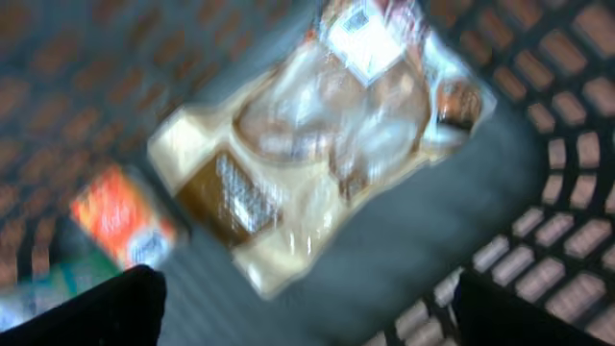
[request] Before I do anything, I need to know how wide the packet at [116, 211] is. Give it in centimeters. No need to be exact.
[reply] 5cm
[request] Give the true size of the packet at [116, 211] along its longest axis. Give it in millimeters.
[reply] 79mm
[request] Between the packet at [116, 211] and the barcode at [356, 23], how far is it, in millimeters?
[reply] 223mm
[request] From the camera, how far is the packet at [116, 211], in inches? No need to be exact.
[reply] 9in
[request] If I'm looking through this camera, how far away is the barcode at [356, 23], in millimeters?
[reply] 222mm
